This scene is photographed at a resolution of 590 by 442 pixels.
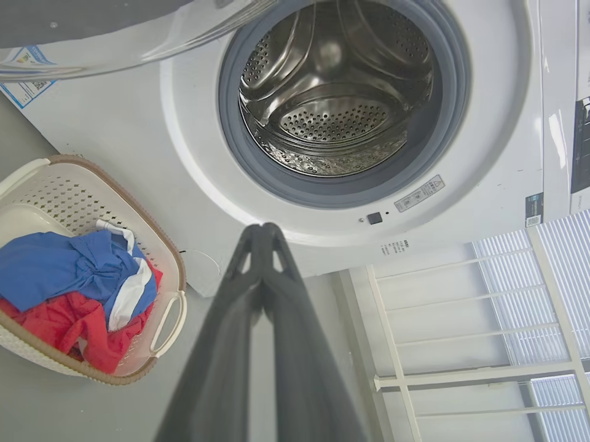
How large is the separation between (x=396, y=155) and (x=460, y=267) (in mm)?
1729

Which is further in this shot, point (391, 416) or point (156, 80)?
point (391, 416)

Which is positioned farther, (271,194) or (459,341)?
(459,341)

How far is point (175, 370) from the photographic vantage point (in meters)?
0.641

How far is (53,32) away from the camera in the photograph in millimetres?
217

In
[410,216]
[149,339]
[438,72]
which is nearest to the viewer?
[438,72]

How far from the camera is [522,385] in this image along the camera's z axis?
5.726ft

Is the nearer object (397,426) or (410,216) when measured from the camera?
(410,216)

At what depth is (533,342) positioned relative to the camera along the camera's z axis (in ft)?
5.649

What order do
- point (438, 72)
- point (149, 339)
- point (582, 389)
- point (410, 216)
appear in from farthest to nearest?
point (582, 389), point (410, 216), point (149, 339), point (438, 72)

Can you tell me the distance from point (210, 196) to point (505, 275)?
6.249ft

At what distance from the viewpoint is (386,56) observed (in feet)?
2.275

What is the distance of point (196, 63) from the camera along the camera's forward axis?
15.88 inches

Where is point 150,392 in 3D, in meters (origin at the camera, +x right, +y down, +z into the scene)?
(-0.286, 0.340, 0.577)

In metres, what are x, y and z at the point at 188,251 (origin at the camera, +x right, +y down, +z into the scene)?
(-0.229, 0.066, 0.632)

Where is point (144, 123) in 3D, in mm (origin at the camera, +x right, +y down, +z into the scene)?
(-233, -150, 445)

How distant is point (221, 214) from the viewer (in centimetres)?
55.2

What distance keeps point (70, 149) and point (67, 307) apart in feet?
0.887

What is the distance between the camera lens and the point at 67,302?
16.04 inches

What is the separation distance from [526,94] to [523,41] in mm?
67

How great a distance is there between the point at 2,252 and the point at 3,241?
3.5 cm

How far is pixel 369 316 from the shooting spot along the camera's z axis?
2156 mm

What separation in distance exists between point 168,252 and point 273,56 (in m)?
0.535
